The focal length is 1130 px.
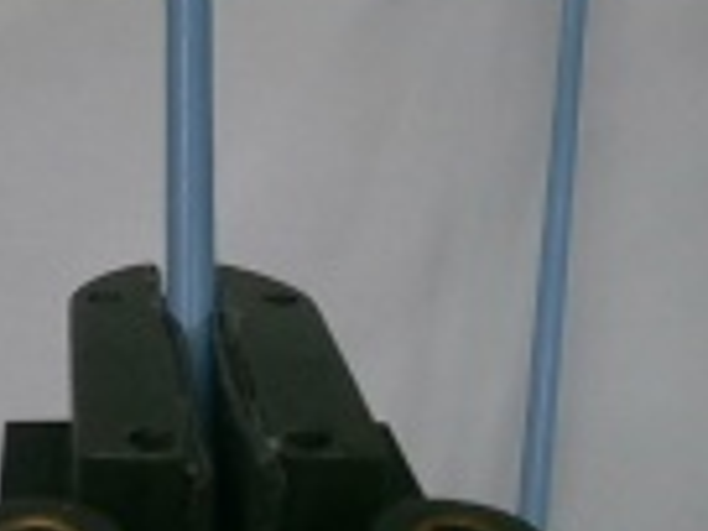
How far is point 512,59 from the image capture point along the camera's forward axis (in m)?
0.233

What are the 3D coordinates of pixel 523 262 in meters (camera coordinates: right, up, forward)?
(0.028, 0.000, 0.210)

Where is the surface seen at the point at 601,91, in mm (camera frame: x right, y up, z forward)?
(44, 33, 231)

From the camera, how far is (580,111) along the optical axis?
22.8 cm

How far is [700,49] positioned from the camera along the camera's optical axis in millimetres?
238

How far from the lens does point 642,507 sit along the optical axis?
190 mm

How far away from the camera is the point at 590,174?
221 mm

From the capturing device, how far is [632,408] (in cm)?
19.8

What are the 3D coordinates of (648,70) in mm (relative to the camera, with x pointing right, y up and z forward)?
(53, 37, 234)

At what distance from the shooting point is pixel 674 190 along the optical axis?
0.221m

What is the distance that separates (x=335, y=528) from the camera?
0.071 m

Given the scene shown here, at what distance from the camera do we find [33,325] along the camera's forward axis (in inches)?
7.66
